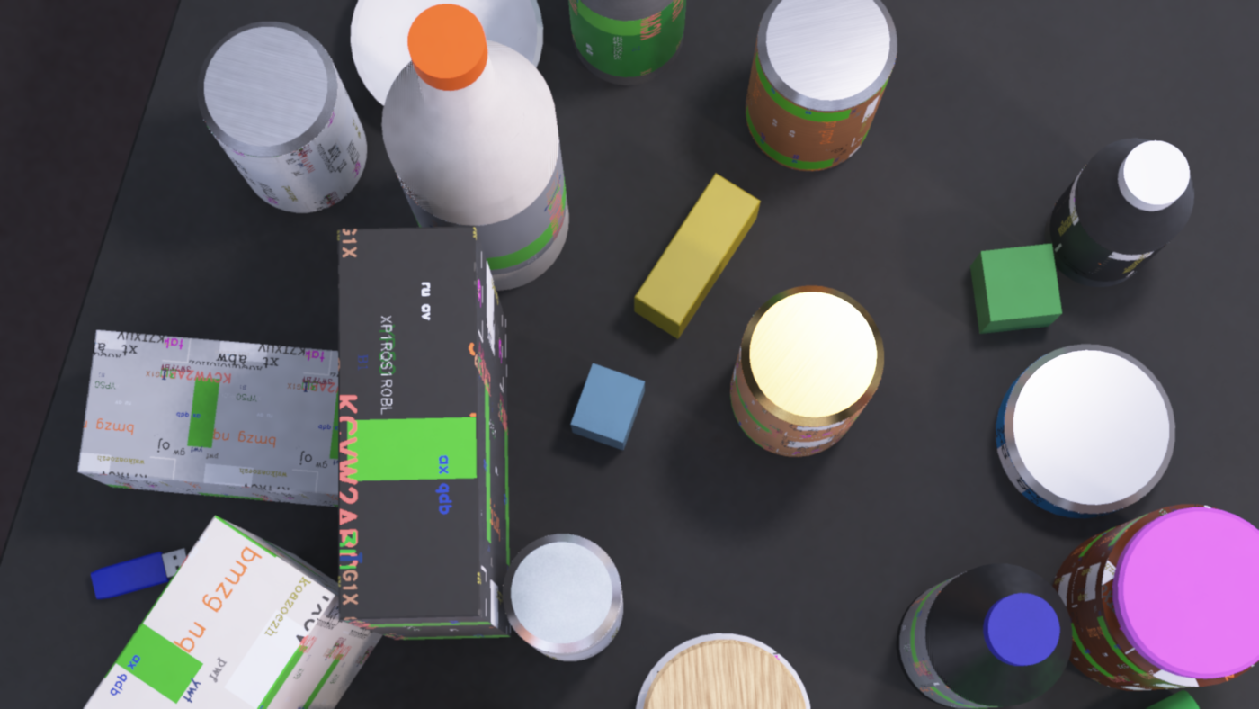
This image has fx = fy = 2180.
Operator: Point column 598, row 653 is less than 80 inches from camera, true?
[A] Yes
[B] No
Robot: [A] Yes
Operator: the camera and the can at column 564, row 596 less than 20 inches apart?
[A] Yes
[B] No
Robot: [B] No
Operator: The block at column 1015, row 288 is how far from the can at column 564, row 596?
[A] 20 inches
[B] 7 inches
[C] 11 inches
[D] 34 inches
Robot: [C] 11 inches
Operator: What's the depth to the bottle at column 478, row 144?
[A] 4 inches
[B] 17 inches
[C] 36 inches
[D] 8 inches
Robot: [C] 36 inches
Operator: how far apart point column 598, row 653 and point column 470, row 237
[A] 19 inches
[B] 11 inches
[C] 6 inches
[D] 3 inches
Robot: [B] 11 inches
